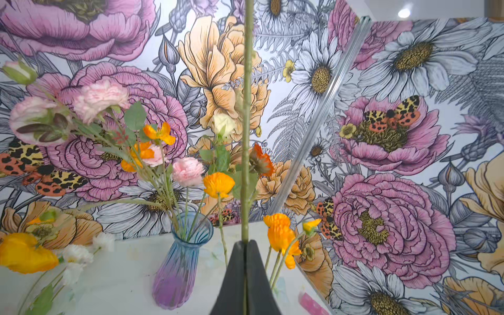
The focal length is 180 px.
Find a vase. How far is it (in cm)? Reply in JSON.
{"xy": [174, 280], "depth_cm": 43.9}
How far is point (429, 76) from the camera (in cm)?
54.2
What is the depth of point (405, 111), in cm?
58.0
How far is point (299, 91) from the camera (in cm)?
70.8
